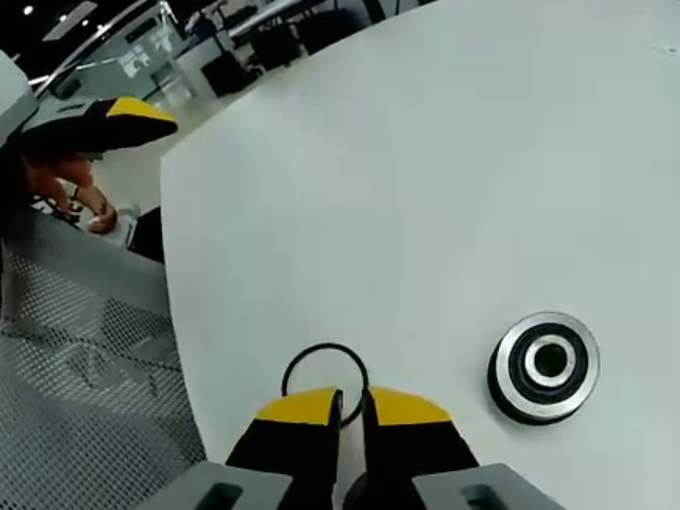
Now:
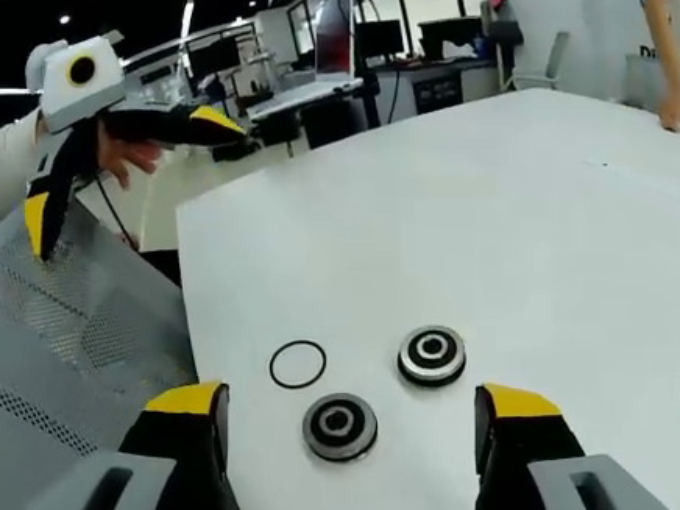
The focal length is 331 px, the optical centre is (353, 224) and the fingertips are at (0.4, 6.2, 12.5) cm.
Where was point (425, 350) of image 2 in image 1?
[538, 368]
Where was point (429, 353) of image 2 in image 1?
[547, 375]
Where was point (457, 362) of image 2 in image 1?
[589, 384]
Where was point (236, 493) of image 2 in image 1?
out of view
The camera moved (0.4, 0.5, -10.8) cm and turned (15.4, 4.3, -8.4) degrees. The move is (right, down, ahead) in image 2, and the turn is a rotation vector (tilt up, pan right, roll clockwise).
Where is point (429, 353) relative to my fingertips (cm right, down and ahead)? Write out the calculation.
Same point in image 1: (547, 375)
Lens distortion: too large to triangulate
Estimated depth ≈ 18.7 cm
Right of the camera ≈ 4.6 cm
Down from the camera ≈ 7.8 cm
From the fingertips = (right, down, depth) - fingertips = (4.6, 7.8, 18.7) - (0.4, 6.2, 12.5) = (4.2, 1.6, 6.2) cm
Between the fingers? no
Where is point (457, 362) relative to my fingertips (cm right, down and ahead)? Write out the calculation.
Same point in image 1: (589, 384)
Lens distortion: too large to triangulate
Estimated depth ≈ 17.6 cm
Right of the camera ≈ 6.1 cm
Down from the camera ≈ 8.1 cm
From the fingertips = (right, down, depth) - fingertips = (6.1, 8.1, 17.6) - (0.4, 6.2, 12.5) = (5.7, 1.9, 5.1) cm
Between the fingers? no
